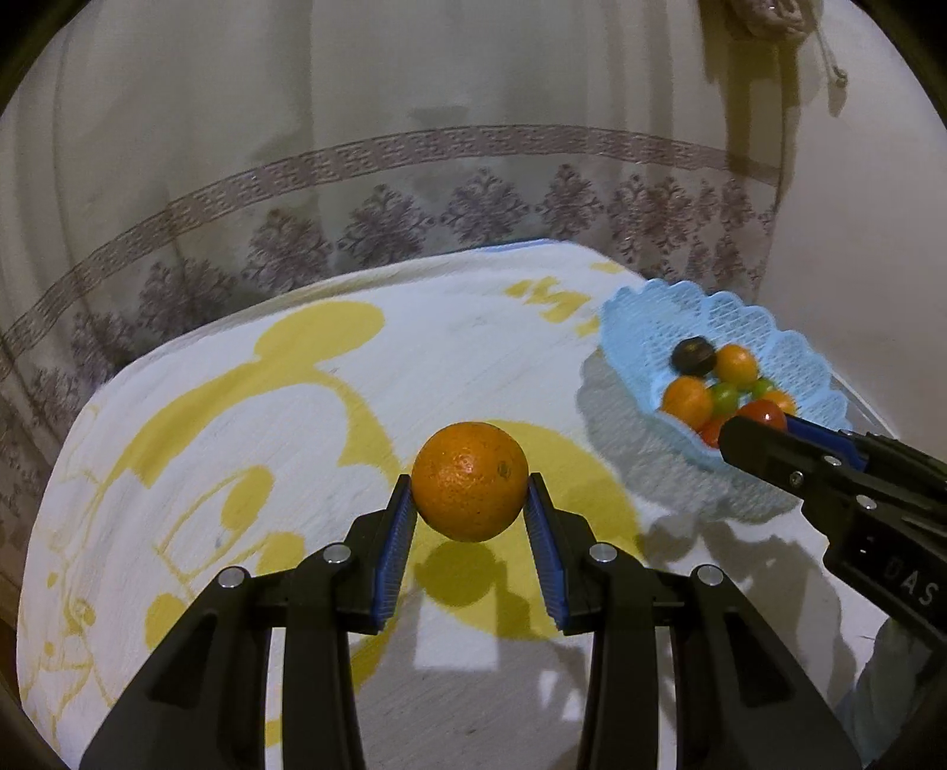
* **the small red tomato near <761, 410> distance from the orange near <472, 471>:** 0.113 metres
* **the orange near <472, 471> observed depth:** 0.103 metres
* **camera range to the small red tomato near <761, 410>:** 0.107 metres
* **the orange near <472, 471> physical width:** 0.036 metres
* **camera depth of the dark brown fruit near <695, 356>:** 0.258 metres
